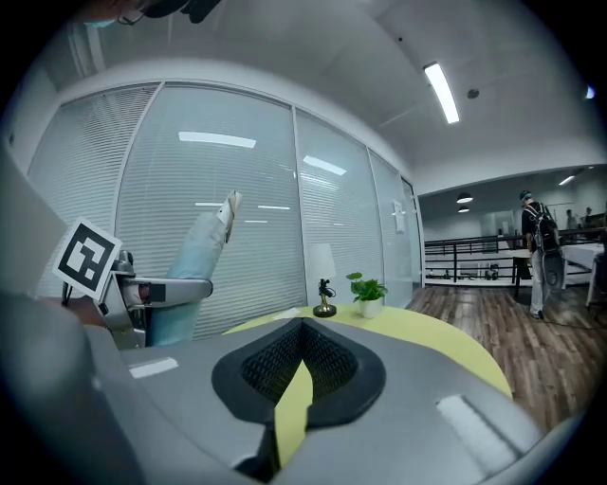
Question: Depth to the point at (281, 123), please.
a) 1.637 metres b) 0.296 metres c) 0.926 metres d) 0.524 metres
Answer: c

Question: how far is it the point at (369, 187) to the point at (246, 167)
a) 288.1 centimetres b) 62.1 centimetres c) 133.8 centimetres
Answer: c

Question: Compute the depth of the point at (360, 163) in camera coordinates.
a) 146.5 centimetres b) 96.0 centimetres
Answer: a

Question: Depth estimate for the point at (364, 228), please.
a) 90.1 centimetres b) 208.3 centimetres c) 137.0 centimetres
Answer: c

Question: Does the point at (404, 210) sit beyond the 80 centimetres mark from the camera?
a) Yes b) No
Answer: a

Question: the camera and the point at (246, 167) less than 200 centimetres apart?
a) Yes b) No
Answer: a

